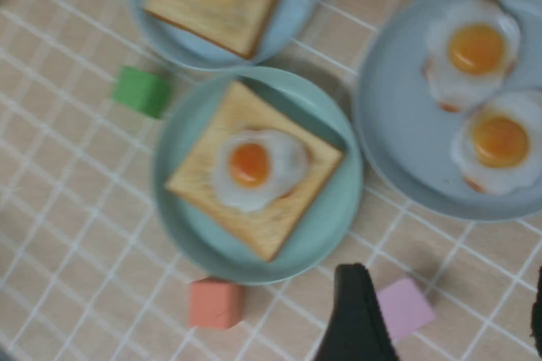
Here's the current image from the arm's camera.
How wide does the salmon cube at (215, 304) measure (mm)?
48 mm
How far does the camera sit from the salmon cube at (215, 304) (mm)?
377 mm
